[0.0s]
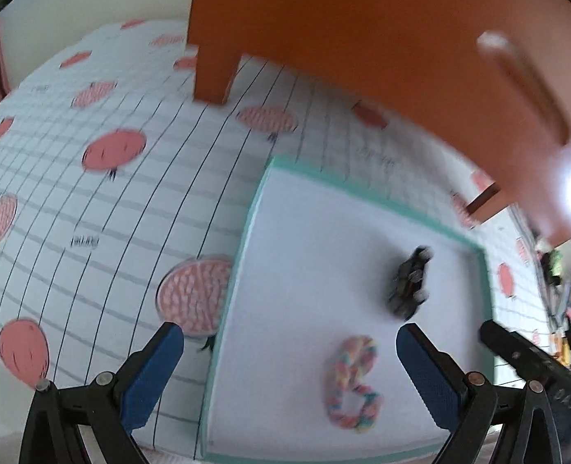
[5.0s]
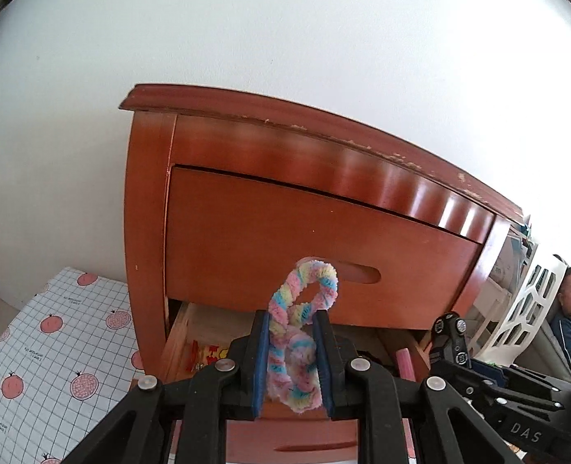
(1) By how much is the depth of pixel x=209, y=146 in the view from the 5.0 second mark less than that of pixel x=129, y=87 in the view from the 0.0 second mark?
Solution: 6.2 centimetres
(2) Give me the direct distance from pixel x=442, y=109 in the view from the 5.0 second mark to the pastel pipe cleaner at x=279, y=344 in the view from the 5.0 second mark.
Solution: 71.4 centimetres
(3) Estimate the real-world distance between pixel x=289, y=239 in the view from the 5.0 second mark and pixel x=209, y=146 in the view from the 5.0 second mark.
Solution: 11.3 centimetres
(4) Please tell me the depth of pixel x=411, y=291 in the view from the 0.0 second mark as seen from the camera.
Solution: 21.0 centimetres
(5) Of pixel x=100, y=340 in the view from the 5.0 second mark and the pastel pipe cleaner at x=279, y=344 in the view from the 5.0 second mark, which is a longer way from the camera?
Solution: pixel x=100, y=340 in the view from the 5.0 second mark
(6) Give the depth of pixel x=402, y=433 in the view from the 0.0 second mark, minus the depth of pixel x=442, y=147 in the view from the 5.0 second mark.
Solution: -40.5 centimetres
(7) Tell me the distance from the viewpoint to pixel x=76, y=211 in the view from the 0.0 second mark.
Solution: 17.2 centimetres
